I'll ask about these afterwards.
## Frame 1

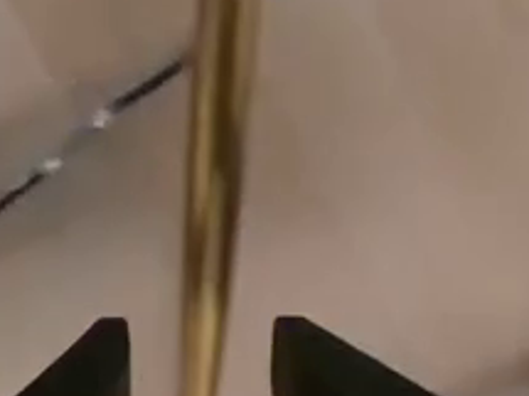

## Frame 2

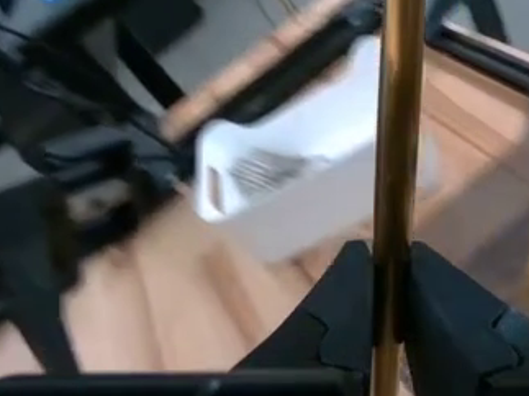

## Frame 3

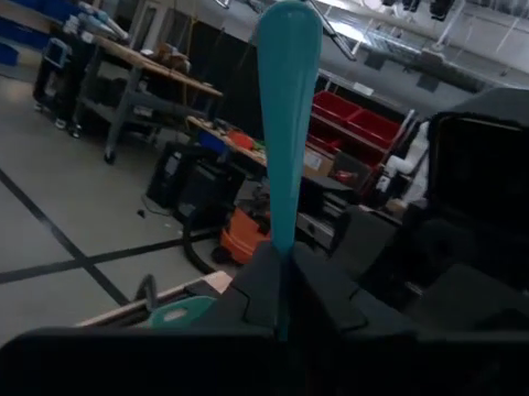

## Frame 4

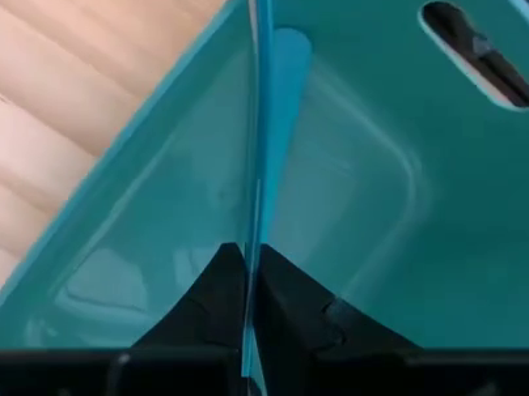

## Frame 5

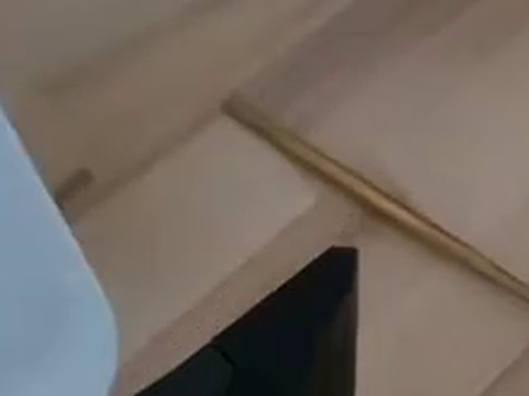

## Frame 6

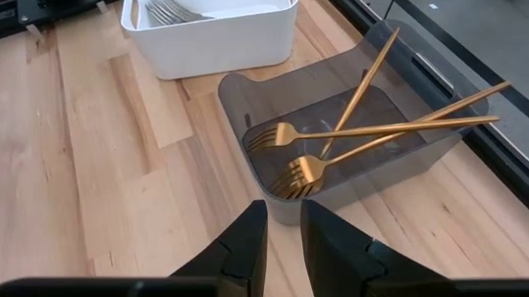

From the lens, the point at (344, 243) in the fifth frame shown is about 263 millimetres away.
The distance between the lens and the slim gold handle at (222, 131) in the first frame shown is 117 millimetres.
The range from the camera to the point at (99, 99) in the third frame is 3422 millimetres.
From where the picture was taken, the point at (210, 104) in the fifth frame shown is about 253 millimetres away.
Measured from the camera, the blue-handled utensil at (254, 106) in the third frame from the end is 181 millimetres away.
